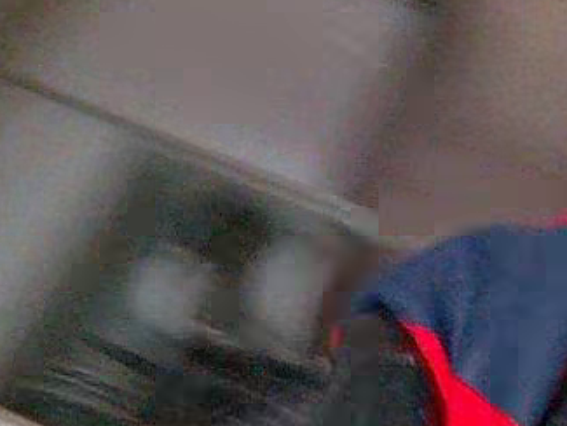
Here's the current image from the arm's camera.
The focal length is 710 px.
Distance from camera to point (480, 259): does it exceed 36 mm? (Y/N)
Y
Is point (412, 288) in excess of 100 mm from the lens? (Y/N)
N
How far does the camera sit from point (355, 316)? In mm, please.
89
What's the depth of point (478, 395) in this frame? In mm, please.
69
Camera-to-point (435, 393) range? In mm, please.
70
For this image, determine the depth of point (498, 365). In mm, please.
70
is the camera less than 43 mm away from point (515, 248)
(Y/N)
N
